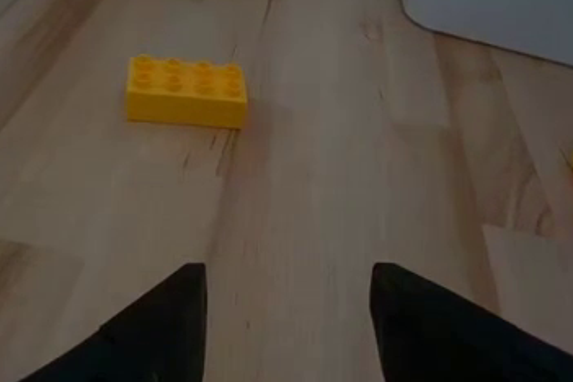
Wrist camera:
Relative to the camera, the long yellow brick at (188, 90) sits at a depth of 28 centimeters.
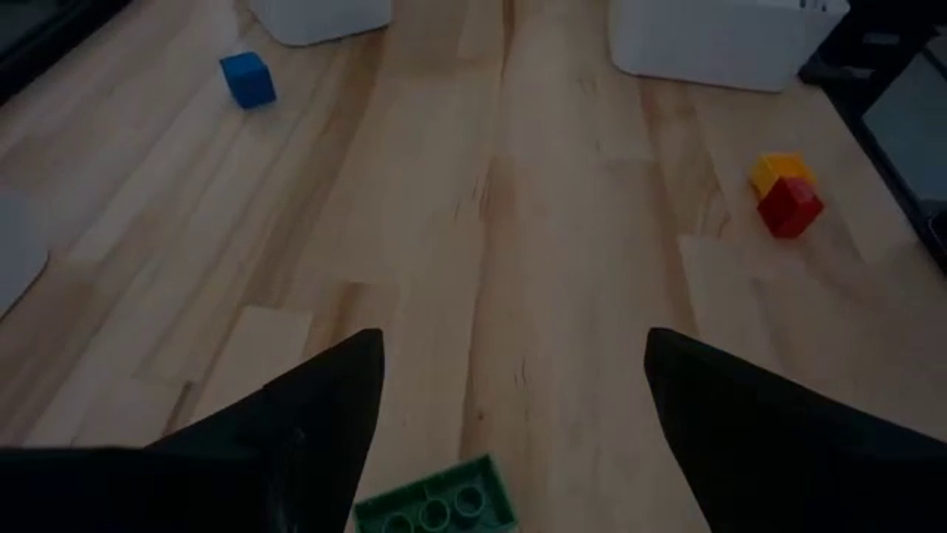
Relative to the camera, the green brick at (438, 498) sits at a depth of 20 centimeters.
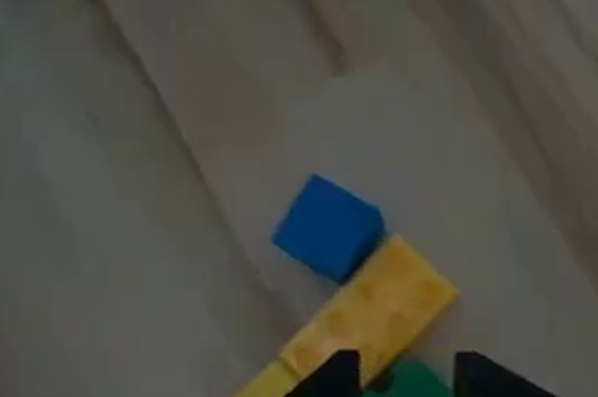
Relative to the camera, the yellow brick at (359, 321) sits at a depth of 22 centimeters.
